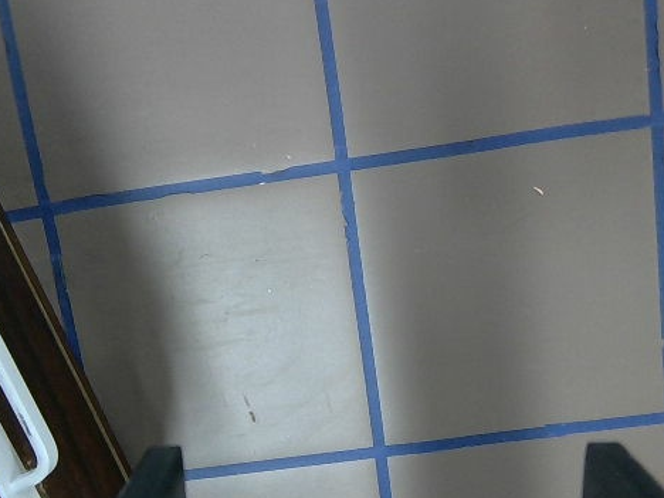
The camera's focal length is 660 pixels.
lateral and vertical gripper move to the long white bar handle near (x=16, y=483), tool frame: 19.8 cm to the left, 11.2 cm down.
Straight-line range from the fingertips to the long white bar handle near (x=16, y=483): 30.1 cm.
